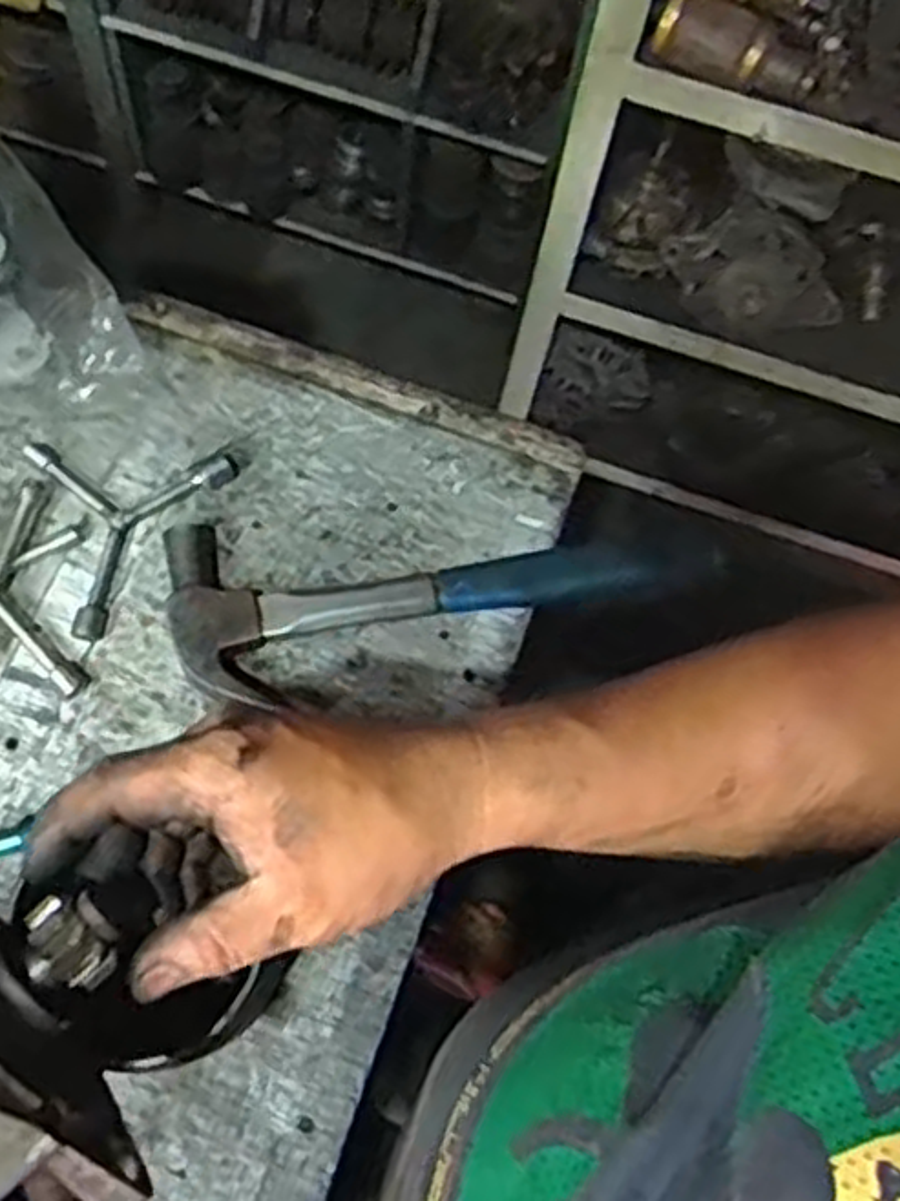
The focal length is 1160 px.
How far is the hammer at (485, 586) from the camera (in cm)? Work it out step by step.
Edge pixels: (165, 547), (720, 569)
Real size parallel to the image plane ≈ 33.1 cm
Size in the image = √((720 − 165)² + (569 − 547)²) = 555 px
Depth = focal length × real size / size in the image = 1160 × 33.1 / 555 = 69.2 cm
